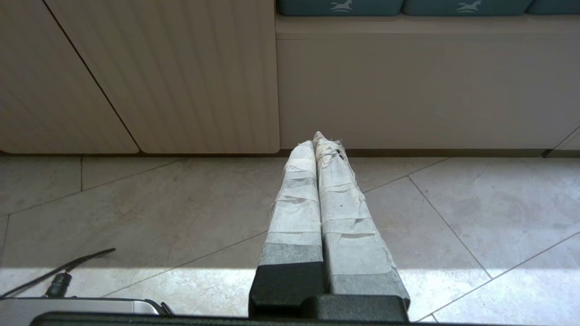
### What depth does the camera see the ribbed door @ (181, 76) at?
0.661 m

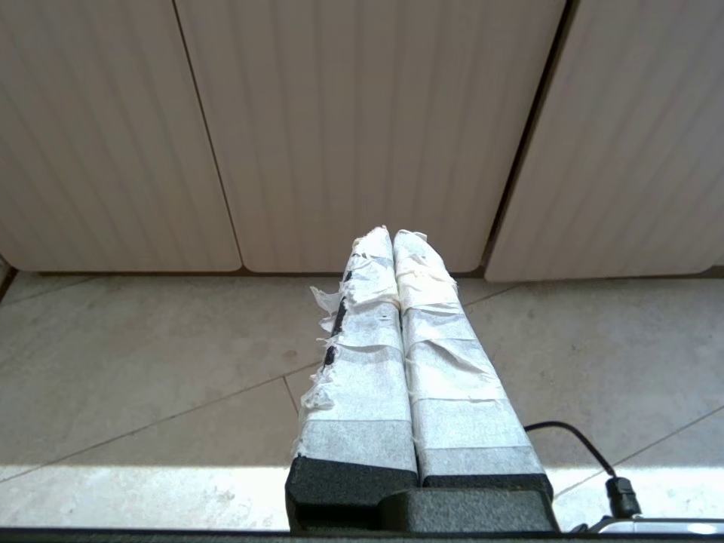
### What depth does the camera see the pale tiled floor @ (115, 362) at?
0.830 m

